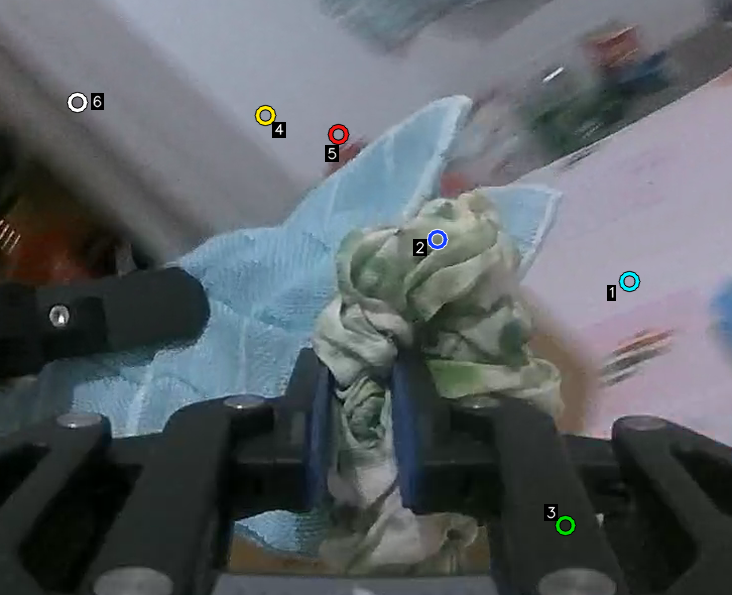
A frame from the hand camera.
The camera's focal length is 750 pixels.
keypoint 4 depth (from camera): 1.848 metres
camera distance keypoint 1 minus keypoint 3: 0.498 metres
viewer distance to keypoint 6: 1.786 metres
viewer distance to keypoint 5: 1.979 metres
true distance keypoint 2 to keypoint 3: 0.071 metres
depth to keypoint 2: 0.133 metres
